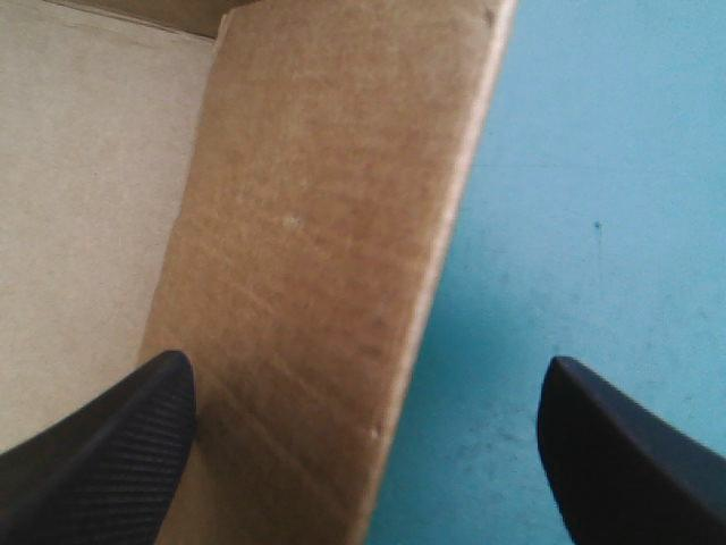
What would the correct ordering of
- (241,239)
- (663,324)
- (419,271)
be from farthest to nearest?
1. (663,324)
2. (241,239)
3. (419,271)

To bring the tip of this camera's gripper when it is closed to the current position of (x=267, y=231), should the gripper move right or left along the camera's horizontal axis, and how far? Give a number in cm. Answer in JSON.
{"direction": "left", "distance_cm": 2.2}

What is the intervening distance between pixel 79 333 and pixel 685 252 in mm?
206

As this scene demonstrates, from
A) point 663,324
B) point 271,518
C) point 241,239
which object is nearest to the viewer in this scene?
point 271,518

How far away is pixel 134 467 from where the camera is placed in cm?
9.4

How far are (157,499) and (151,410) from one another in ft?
0.060

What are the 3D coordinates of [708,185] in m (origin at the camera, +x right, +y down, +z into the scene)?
(0.113, -0.020, 0.184)

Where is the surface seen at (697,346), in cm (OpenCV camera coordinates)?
(10.9, 3.3, 18.4)

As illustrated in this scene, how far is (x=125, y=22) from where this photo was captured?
198mm

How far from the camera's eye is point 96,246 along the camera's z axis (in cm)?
19.8

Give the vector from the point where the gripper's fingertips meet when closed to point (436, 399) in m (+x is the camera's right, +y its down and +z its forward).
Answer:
(0.024, 0.019, 0.067)

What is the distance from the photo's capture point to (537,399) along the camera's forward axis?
0.614ft

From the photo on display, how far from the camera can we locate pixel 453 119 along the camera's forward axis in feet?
0.265

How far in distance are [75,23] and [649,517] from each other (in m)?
0.218

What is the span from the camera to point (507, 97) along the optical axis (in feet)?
0.619

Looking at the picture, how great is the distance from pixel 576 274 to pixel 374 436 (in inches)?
4.96

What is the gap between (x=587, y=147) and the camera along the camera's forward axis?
187 millimetres

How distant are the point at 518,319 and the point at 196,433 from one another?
0.110m

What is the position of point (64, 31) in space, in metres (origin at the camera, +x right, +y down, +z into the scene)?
(-0.105, -0.076, 0.199)

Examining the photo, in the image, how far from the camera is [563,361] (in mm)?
115

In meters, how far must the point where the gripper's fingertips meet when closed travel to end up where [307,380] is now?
0.027

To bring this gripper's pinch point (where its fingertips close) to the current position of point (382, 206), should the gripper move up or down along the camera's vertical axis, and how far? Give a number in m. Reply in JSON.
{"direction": "up", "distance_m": 0.039}

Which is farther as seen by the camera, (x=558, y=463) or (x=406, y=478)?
(x=406, y=478)

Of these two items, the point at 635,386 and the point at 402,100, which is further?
the point at 635,386

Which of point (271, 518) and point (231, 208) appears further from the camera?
point (231, 208)

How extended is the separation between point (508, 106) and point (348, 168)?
108 mm

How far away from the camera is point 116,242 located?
0.648 feet
